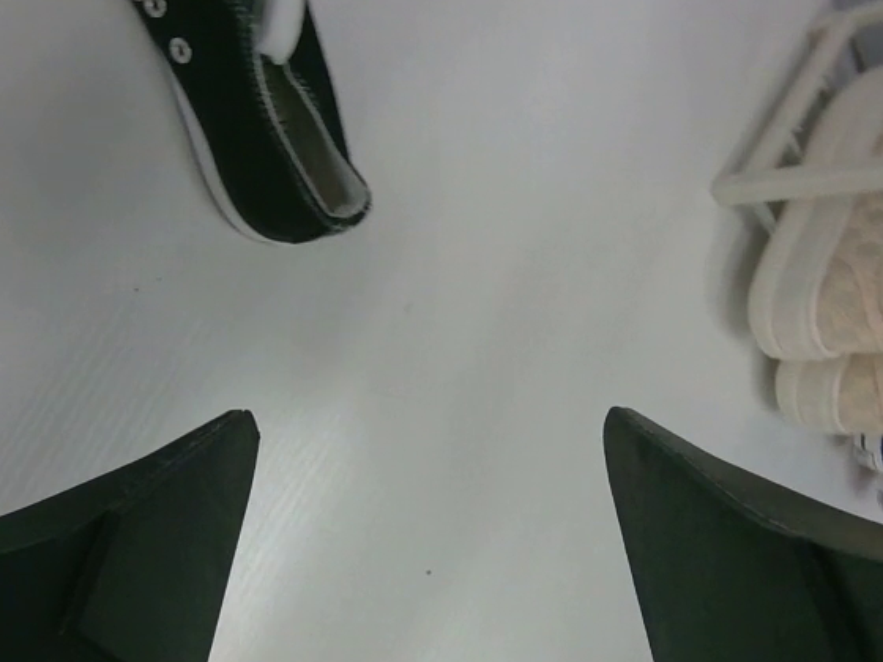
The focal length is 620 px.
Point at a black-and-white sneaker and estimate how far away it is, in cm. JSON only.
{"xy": [264, 125], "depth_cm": 22.4}
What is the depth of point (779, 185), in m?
0.41
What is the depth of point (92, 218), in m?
0.25
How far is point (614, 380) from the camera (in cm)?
41.9
